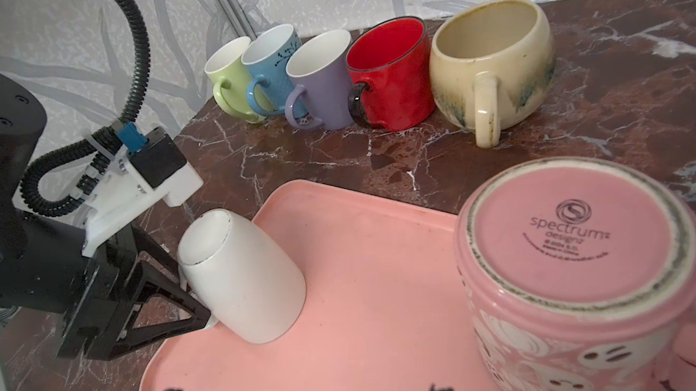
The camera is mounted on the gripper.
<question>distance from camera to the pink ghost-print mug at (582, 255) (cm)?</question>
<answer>14.3 centimeters</answer>
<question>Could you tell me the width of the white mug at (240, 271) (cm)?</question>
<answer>7.4 centimeters</answer>
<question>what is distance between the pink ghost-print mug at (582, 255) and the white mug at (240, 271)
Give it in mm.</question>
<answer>217 millimeters</answer>
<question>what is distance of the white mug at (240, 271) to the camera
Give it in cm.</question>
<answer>28.4 centimeters</answer>
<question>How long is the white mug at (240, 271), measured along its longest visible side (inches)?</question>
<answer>4.7 inches</answer>
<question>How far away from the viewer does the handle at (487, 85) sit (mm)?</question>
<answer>283 millimeters</answer>
